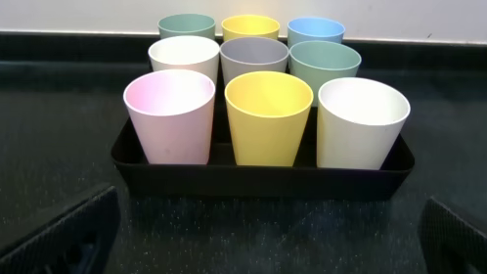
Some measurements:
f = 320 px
Suppose the yellow cup located at 270,96 and the pink cup located at 169,95 swapped spots. In the image, which side of the yellow cup located at 270,96 would the pink cup located at 169,95 then be on: right or left? -> right
A tray lid slides in from the camera's right side. Which is hidden last: the yellow cup located at 270,96 or the pink cup located at 169,95? -> the pink cup
